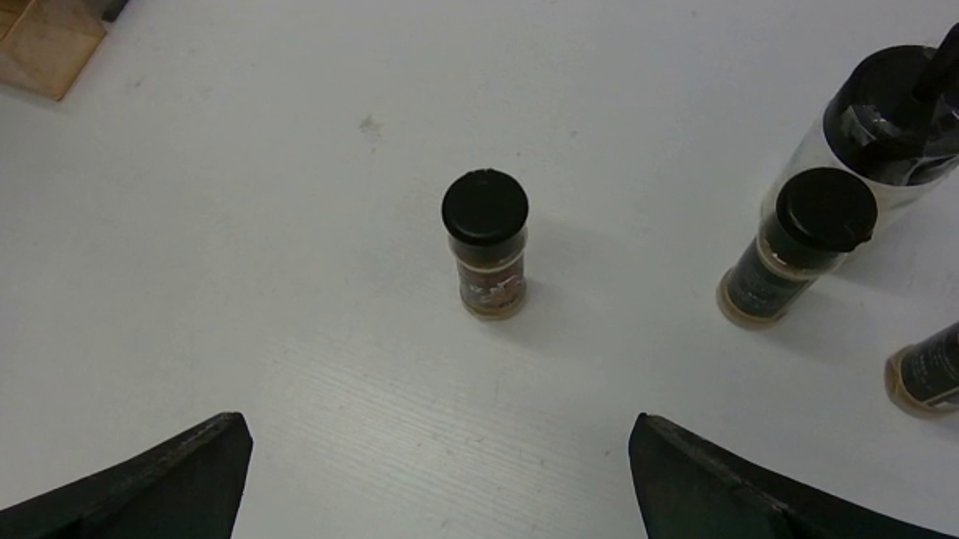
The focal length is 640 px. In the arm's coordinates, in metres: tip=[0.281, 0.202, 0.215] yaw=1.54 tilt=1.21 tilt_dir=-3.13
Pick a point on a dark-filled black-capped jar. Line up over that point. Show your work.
Dark-filled black-capped jar: pixel (789, 250)
Going straight down, the gripper lands at: (487, 509)
Offset right in the image ≈ 0.144 m
Offset up in the image ≈ 0.103 m
Image right, in the arm's axes = (cos(yaw), sin(yaw)) = (cos(1.54), sin(1.54)) = (0.031, 1.000)
Image up, in the arm's axes = (-sin(yaw), cos(yaw)) = (-1.000, 0.031)
Move = offset right × image right + offset up × image up = 0.144 × (0.031, 1.000) + 0.103 × (-1.000, 0.031) = (-0.099, 0.147) m
Target = tip + move = (0.281, 0.202) + (-0.099, 0.147) = (0.182, 0.349) m
Length of the move = √((-0.099)² + 0.147²) = 0.177 m
Lined up to begin with (within 0.02 m)? 0.177 ≥ 0.02, so no
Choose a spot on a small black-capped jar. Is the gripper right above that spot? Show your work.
Small black-capped jar: pixel (483, 245)
Going straight down, the gripper lands at: (487, 509)
Offset right in the image ≈ 0.006 m
Offset up in the image ≈ 0.109 m
Image right, in the arm's axes = (cos(yaw), sin(yaw)) = (cos(1.54), sin(1.54)) = (0.031, 1.000)
Image up, in the arm's axes = (-sin(yaw), cos(yaw)) = (-1.000, 0.031)
Move = offset right × image right + offset up × image up = 0.006 × (0.031, 1.000) + 0.109 × (-1.000, 0.031) = (-0.109, 0.009) m
Target = tip + move = (0.281, 0.202) + (-0.109, 0.009) = (0.172, 0.211) m
Length of the move = √((-0.109)² + 0.009²) = 0.109 m
Lined up (within 0.02 m)? 0.109 ≥ 0.02, so no
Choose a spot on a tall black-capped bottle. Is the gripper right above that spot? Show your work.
Tall black-capped bottle: pixel (893, 114)
Going straight down, the gripper lands at: (487, 509)
Offset right in the image ≈ 0.188 m
Offset up in the image ≈ 0.156 m
Image right, in the arm's axes = (cos(yaw), sin(yaw)) = (cos(1.54), sin(1.54)) = (0.031, 1.000)
Image up, in the arm's axes = (-sin(yaw), cos(yaw)) = (-1.000, 0.031)
Move = offset right × image right + offset up × image up = 0.188 × (0.031, 1.000) + 0.156 × (-1.000, 0.031) = (-0.150, 0.193) m
Target = tip + move = (0.281, 0.202) + (-0.150, 0.193) = (0.131, 0.395) m
Length of the move = √((-0.150)² + 0.193²) = 0.244 m
Lined up (within 0.02 m)? 0.244 ≥ 0.02, so no
